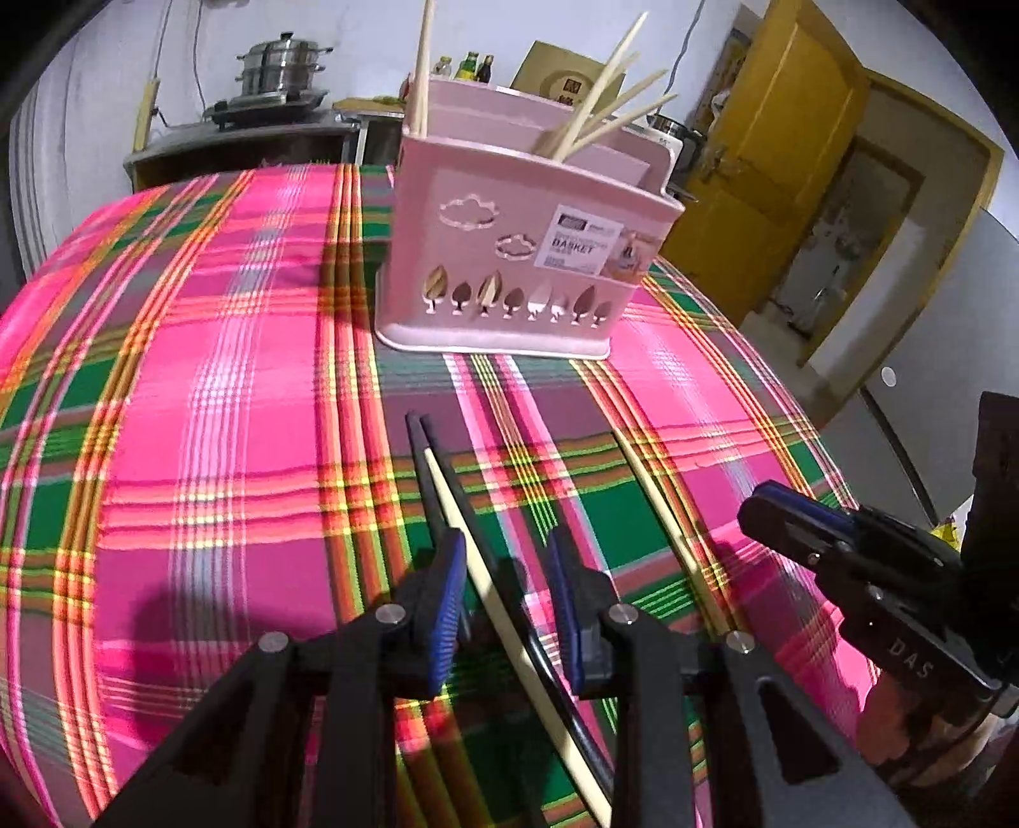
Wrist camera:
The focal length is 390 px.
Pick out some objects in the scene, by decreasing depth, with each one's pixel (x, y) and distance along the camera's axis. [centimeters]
pink plastic basket: [497, 246], 16.6 cm
light wooden chopstick: [716, 618], 14.7 cm
black chopstick: [436, 523], 14.3 cm

